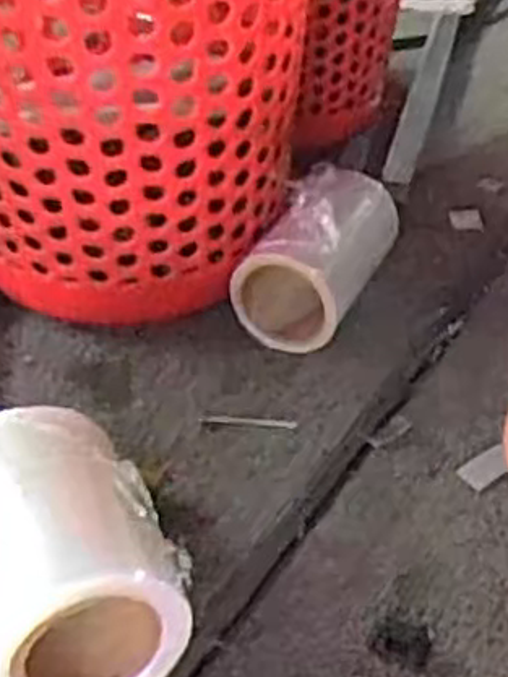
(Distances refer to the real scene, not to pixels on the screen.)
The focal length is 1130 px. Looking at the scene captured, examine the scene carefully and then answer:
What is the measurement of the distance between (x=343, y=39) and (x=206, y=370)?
257 millimetres

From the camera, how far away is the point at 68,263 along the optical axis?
0.592 m

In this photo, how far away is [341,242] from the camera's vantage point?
60.9 cm

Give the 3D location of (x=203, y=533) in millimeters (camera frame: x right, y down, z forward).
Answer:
(-22, 88, 516)

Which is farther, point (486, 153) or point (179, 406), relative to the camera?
point (486, 153)

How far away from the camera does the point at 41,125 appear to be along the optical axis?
21.04 inches

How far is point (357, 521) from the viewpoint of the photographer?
0.522 metres

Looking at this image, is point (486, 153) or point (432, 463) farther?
point (486, 153)

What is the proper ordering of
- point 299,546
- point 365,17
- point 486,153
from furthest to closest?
point 486,153, point 365,17, point 299,546

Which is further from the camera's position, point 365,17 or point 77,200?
point 365,17

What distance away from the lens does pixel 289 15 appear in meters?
0.561

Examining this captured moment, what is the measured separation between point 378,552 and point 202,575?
0.262 feet

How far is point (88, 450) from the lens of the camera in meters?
0.461

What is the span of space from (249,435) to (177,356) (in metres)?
0.066

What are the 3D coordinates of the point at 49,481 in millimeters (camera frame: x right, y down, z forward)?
(-76, 54, 433)

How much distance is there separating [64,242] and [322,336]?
0.467 feet

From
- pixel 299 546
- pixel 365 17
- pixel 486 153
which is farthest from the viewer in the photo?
pixel 486 153

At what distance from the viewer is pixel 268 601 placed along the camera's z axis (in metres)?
0.491

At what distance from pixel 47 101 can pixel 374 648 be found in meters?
0.283

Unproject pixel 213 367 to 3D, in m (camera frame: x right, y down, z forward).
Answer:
(-0.021, 0.015, 0.602)

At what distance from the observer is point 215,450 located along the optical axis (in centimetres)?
55.9

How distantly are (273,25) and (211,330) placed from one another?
0.169m

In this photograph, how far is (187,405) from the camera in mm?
579
